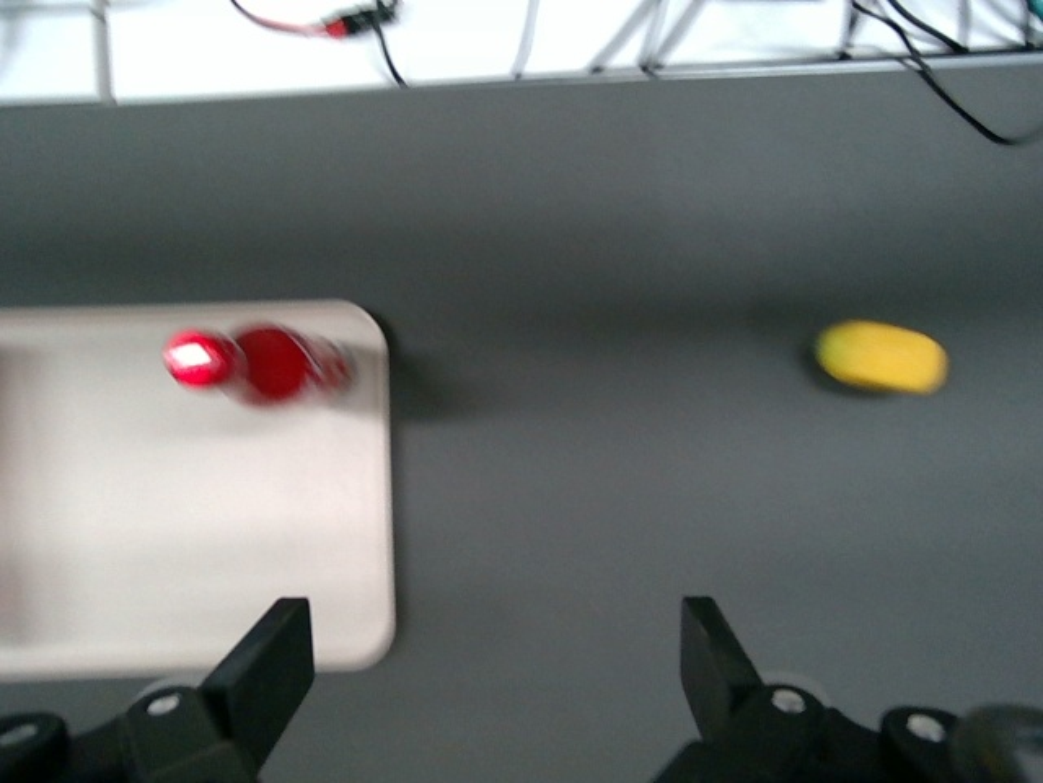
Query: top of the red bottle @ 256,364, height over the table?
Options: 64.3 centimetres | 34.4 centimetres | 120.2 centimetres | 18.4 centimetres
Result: 18.4 centimetres
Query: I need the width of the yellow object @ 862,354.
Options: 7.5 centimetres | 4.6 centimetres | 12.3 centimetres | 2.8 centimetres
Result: 4.6 centimetres
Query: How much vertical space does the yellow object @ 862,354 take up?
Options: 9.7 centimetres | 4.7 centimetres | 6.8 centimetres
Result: 4.7 centimetres
